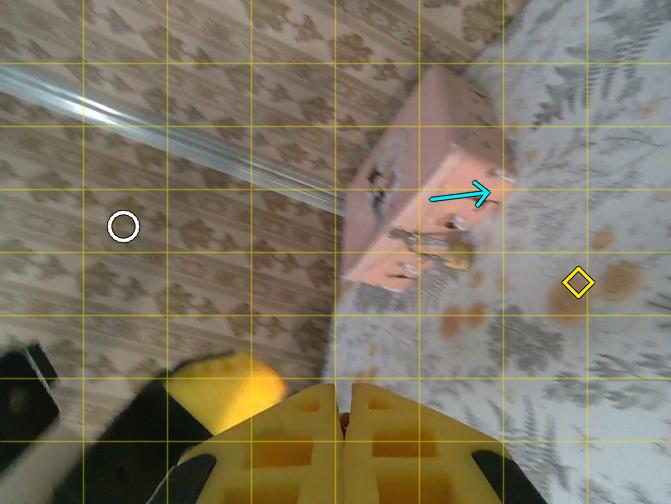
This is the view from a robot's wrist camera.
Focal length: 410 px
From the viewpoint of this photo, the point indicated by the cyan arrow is 42.4 cm away.
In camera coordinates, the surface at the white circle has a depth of 76.7 cm.
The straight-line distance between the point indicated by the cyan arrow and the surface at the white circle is 65.8 cm.
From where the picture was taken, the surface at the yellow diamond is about 31.7 cm away.
